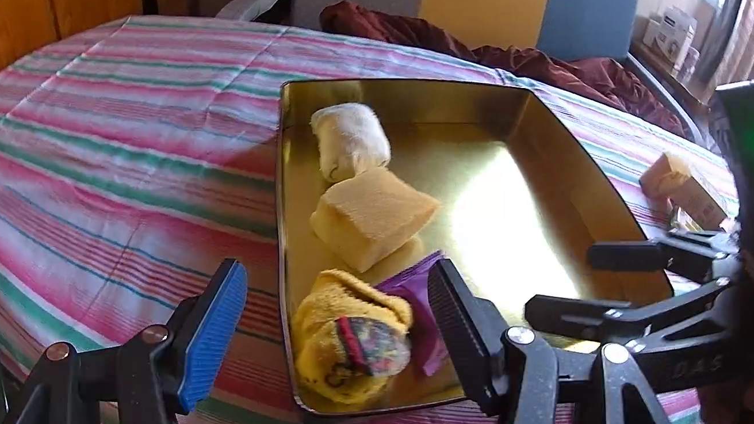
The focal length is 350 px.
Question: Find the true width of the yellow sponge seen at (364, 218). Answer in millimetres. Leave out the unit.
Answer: 67

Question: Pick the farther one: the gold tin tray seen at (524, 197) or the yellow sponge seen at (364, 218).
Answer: gold tin tray

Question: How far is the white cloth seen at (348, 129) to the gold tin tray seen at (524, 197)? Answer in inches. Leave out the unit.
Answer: 6.9

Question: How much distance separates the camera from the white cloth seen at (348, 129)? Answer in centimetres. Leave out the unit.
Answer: 27.9

